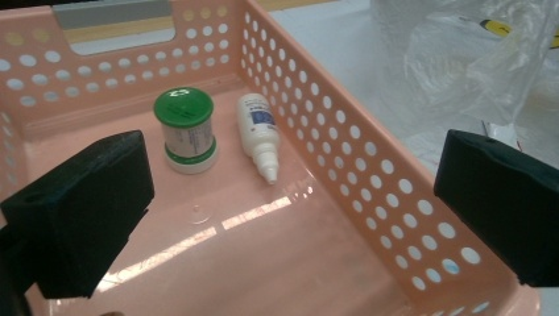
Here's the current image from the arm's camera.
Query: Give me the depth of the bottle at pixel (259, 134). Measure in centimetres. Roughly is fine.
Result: approximately 22 centimetres
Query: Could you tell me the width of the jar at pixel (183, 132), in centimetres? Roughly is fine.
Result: approximately 3 centimetres
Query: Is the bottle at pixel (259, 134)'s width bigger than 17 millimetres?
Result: yes
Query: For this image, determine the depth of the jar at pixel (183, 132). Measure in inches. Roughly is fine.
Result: approximately 7 inches
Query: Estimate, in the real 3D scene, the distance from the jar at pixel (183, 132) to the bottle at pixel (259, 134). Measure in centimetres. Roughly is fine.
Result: approximately 6 centimetres
